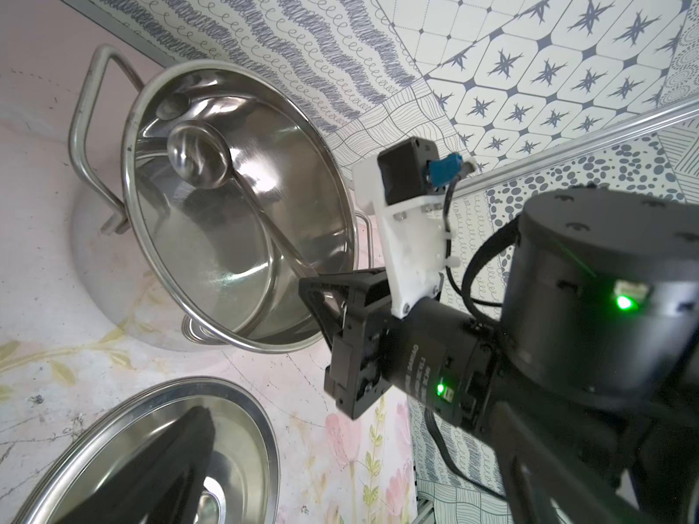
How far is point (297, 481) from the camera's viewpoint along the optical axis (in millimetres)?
444

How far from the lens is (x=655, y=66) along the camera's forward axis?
1.614ft

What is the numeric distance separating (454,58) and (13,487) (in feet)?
2.211

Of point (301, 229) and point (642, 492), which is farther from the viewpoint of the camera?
point (301, 229)

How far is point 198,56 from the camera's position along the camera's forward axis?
16.83 inches

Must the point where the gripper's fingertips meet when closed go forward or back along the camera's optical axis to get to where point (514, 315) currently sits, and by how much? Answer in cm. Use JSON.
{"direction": "forward", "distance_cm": 2.6}

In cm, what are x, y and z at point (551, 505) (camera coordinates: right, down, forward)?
(5.5, 6.2, 8.0)

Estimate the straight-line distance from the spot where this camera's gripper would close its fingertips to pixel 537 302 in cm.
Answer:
7.8

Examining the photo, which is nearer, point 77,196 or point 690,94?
point 77,196

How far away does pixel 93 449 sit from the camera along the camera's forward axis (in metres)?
0.275

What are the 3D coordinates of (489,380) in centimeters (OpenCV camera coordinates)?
(6.7, 5.3, 14.1)

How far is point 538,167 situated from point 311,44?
60.6 cm

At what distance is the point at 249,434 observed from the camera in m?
0.391

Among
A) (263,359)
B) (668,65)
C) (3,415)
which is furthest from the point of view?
(668,65)

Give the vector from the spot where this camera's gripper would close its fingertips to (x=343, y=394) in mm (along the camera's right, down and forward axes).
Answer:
(-4, 23, 74)

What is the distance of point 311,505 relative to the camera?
1.495 ft

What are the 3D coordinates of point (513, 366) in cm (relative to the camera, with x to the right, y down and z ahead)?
(7.6, 4.5, 13.7)

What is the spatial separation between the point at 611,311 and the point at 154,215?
0.419 metres

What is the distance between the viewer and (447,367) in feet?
0.503

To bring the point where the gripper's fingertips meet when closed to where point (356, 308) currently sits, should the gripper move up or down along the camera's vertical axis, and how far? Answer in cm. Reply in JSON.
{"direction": "up", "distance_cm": 2.5}

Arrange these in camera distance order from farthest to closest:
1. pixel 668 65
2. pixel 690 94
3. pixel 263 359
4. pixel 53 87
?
pixel 690 94 > pixel 668 65 > pixel 263 359 > pixel 53 87

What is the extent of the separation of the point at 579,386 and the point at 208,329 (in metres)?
0.209

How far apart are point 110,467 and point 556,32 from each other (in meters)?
0.743

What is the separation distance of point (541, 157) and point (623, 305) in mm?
770

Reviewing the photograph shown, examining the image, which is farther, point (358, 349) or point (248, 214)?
point (248, 214)

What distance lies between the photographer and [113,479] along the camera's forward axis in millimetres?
66

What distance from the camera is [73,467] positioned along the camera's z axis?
26.2 cm
